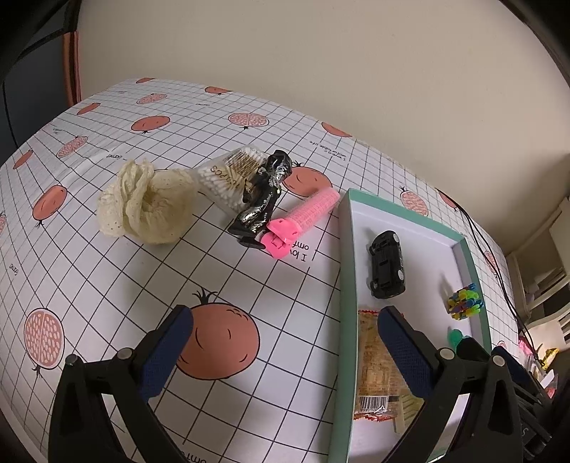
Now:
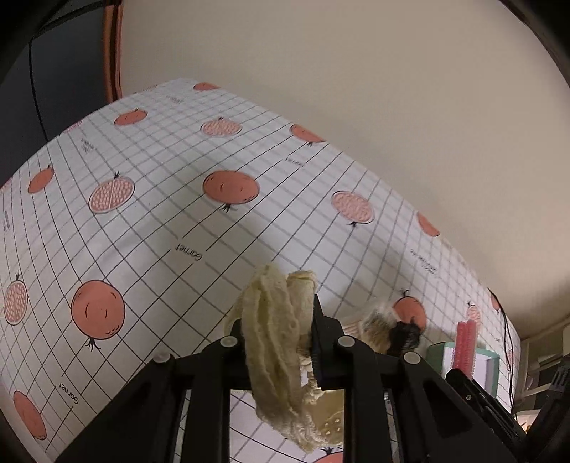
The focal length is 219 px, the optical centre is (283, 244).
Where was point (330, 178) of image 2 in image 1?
[231, 108]
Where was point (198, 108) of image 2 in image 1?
[137, 92]
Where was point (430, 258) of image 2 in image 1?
[337, 148]
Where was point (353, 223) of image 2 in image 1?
[245, 127]
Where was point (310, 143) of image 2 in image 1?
[219, 94]
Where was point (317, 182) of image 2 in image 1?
[218, 111]
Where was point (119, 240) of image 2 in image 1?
[72, 163]
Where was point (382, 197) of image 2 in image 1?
[282, 114]
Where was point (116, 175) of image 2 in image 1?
[76, 137]
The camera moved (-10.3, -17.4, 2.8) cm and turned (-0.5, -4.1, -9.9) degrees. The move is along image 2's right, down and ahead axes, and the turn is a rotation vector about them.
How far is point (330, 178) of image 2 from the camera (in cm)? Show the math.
In image 1: (231, 108)
Lens distortion: too large to triangulate
Estimated depth ≈ 33.0 cm
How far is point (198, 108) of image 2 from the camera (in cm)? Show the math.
In image 1: (137, 92)
Lens distortion: too large to triangulate
Estimated depth ≈ 35.1 cm
